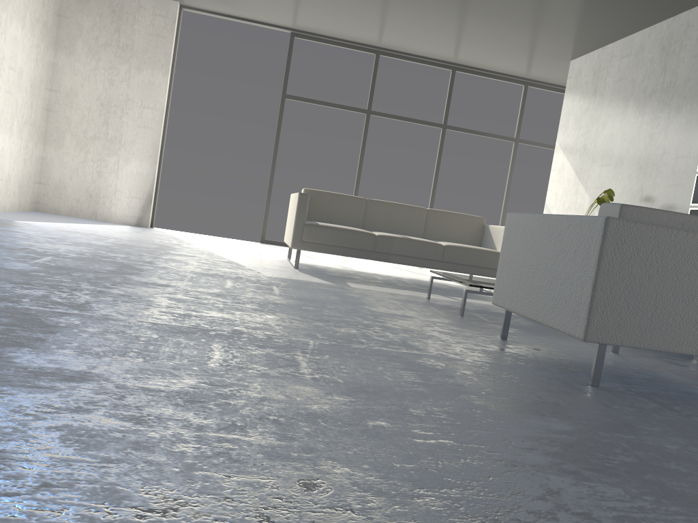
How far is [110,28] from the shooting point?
6.50 meters

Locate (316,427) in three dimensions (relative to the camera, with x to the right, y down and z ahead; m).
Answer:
(-0.07, 0.35, 1.29)

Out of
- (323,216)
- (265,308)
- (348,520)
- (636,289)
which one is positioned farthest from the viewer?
(323,216)

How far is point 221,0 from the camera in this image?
633cm

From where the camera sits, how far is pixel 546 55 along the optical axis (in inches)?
255

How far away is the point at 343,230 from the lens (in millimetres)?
4728

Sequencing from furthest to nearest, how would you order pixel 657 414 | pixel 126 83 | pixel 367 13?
pixel 126 83 > pixel 367 13 > pixel 657 414

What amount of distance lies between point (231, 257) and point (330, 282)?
110 cm

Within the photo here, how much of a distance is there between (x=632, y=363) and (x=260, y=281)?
6.65 ft

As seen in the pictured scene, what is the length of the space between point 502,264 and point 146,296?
1584 mm

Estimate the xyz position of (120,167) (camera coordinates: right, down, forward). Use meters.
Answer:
(-2.51, -1.03, 6.66)

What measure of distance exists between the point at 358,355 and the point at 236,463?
1006 millimetres

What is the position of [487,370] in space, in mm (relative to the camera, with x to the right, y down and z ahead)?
(484, 382, 2121)

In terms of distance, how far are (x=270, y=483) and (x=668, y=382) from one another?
2.01m

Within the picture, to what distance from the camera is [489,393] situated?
180 centimetres

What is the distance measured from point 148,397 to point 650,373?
2126mm

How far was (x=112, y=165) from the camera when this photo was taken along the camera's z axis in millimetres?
6640

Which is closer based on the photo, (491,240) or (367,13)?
(491,240)

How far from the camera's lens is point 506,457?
129 centimetres

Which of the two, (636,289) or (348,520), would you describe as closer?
(348,520)

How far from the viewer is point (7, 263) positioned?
2810mm

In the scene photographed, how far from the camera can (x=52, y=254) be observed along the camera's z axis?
3.35 metres

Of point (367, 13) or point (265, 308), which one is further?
point (367, 13)
